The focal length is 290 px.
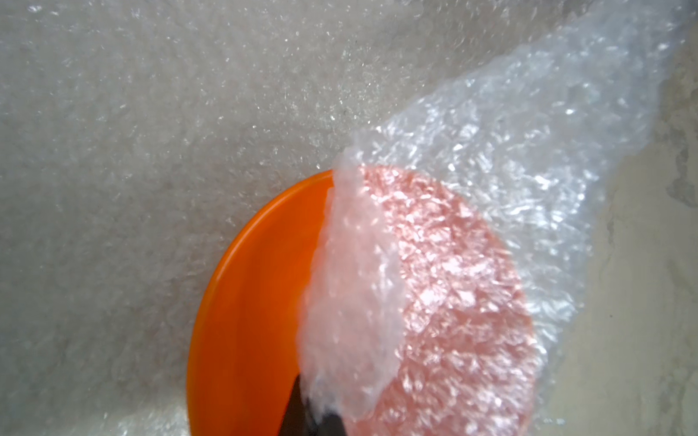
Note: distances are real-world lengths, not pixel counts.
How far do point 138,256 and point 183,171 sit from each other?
0.04 m

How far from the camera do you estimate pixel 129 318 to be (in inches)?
4.49

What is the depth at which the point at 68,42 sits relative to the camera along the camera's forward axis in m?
0.10

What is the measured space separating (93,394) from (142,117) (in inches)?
4.28

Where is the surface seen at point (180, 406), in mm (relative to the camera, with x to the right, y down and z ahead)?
(-72, 75, 121)

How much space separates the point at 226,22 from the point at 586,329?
26.8 centimetres

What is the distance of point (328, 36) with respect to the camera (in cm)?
14.3

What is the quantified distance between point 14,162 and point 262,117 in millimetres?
100

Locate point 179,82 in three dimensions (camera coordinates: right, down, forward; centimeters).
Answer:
(-7.6, -5.7, 11.9)

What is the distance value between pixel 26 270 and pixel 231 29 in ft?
0.42

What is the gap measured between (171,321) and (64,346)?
4.0 centimetres

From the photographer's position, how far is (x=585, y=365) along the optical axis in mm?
205

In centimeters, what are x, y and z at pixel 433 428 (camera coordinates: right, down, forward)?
(3.1, 7.4, 11.7)

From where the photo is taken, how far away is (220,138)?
125 millimetres

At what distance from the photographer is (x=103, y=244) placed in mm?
110

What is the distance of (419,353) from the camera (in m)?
0.12

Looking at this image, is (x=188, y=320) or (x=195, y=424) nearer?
(x=195, y=424)

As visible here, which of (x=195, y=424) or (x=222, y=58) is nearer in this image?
(x=195, y=424)

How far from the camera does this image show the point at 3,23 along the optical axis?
0.10 metres

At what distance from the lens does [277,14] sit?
0.13 metres
